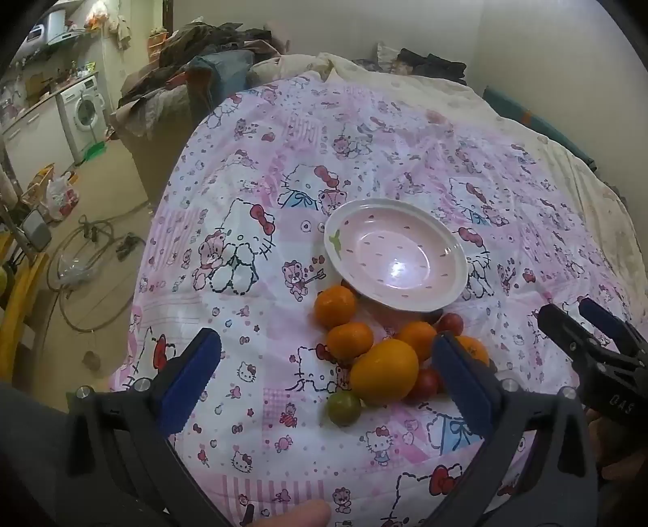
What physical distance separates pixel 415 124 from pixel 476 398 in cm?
77.8

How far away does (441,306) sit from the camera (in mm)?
251

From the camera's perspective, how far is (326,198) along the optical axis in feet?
1.229

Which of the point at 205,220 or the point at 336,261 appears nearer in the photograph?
the point at 336,261

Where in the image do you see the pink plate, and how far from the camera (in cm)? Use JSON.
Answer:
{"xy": [395, 259], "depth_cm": 32.9}

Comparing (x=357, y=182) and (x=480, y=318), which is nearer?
(x=480, y=318)

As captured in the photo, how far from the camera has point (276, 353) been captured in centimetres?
21.5

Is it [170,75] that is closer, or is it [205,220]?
[205,220]

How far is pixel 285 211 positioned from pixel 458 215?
0.985ft

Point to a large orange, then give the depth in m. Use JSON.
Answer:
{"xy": [384, 373], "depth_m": 0.181}

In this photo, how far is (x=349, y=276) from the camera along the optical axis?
10.73 inches

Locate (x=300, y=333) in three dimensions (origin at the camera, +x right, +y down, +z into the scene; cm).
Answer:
(-2.5, 7.2, 23.9)

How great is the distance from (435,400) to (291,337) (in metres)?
0.159

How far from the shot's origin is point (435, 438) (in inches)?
6.69

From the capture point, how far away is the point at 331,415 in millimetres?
180

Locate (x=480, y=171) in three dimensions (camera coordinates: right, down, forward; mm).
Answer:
(378, -215, 495)

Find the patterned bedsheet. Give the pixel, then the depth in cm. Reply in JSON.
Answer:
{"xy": [250, 133], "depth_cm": 44.4}

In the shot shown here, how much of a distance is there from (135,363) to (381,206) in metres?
0.407

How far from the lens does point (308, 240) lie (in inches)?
12.35

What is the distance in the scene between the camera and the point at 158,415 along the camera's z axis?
2.04 inches
